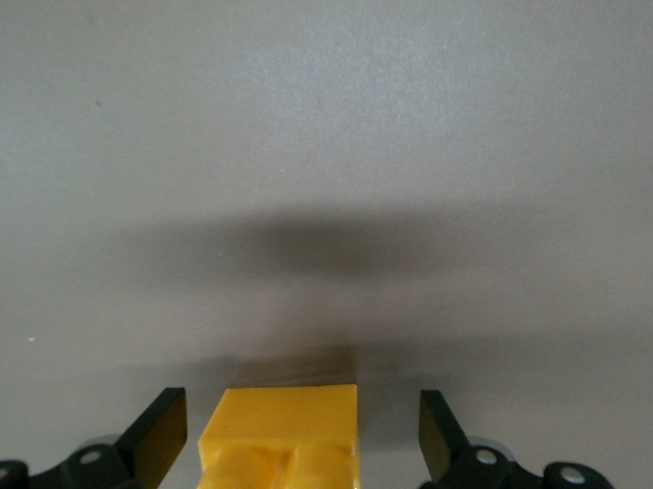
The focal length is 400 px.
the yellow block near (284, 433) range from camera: 157 mm
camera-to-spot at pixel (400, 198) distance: 164 mm
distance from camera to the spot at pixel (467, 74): 153 mm
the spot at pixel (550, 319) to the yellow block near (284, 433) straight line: 123 mm
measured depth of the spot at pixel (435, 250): 168 mm
